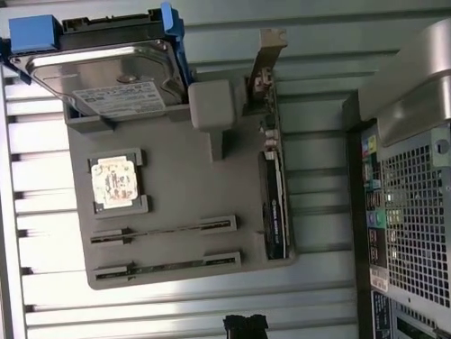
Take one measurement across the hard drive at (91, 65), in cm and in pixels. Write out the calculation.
Real span ≈ 11.1 cm
Edges: (19, 73), (184, 57)
Apparent span = √((184 − 19)² + (73 − 57)²) = 166 px
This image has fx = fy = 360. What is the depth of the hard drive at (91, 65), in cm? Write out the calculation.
Depth = focal length × real span ÷ apparent span = 360 × 11.1 ÷ 166 = 24.1 cm
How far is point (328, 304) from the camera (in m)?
0.37
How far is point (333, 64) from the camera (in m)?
0.37
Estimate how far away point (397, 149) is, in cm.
28.6
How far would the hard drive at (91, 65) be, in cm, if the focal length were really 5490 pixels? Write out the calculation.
Depth = focal length × real span ÷ apparent span = 5490 × 11.1 ÷ 166 = 367.1 cm
